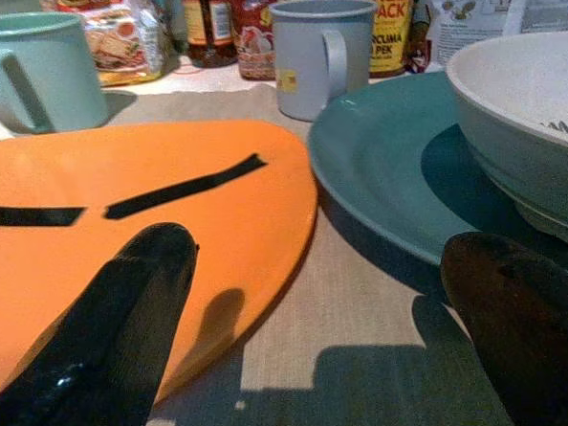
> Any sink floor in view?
no
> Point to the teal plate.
x=386, y=171
